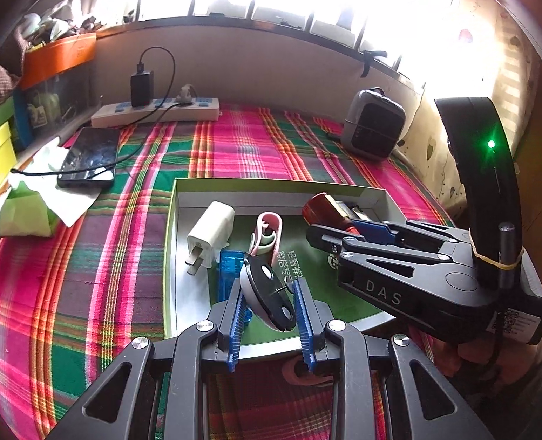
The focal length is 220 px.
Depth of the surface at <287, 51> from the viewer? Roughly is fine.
39 centimetres

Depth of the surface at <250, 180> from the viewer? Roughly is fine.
19 centimetres

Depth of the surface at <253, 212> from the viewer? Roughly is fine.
21 centimetres

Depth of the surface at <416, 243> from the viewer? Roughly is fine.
14 centimetres

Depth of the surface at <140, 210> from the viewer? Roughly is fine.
18 centimetres

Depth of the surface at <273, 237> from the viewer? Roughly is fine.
18 centimetres

